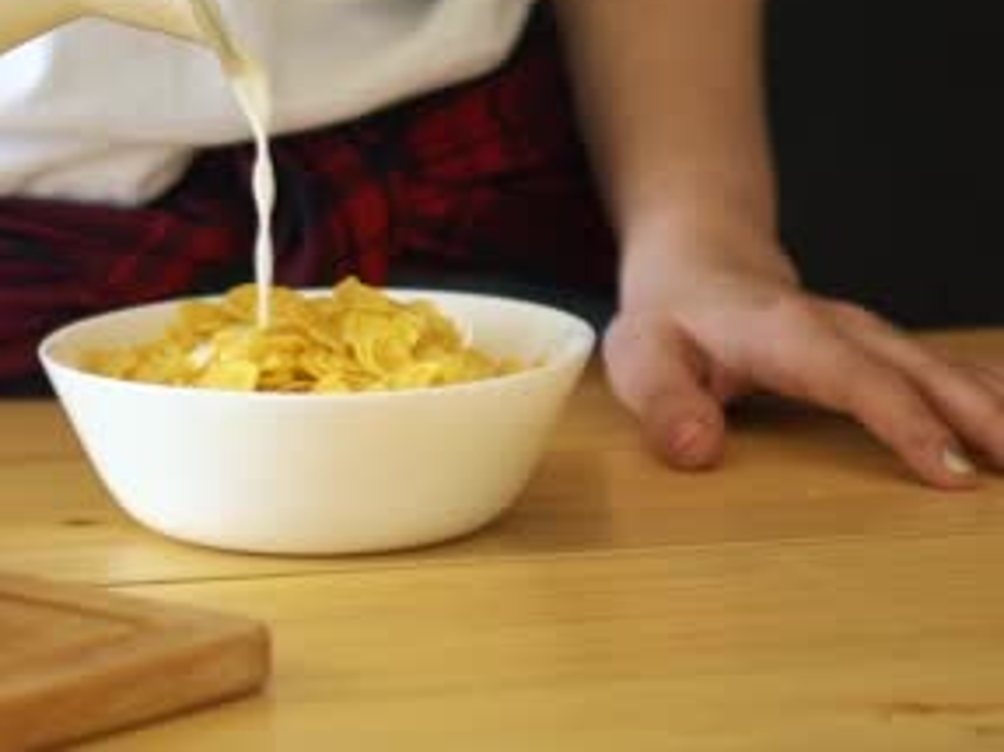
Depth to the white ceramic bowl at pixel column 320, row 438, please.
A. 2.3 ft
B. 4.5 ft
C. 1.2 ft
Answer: B.
